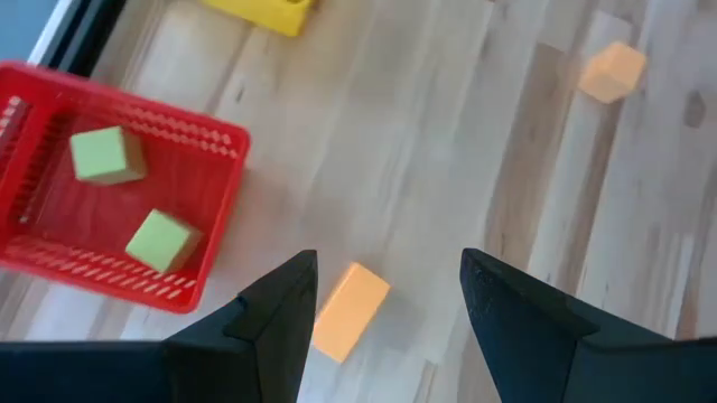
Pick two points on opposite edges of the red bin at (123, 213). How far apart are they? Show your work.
True size: about 11.5 cm
Edge pixels: (75, 287), (128, 94)
Size in pixels = sqrt((128 - 75)^2 + (287 - 94)^2) = 200 px
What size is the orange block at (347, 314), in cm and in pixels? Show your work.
True size: about 6.1 cm
Edge pixels: (322, 353), (374, 273)
Size in pixels = sqrt((374 - 322)^2 + (353 - 273)^2) = 95 px
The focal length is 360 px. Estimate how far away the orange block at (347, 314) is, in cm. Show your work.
Depth = focal length * true size / size in pixels = 360 * 6.1 / 95 = 23.1 cm
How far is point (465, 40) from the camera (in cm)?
30.1
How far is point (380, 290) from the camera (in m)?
0.243
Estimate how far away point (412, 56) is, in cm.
29.5
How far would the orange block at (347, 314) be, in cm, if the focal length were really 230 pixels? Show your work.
Depth = focal length * true size / size in pixels = 230 * 6.1 / 95 = 14.8 cm
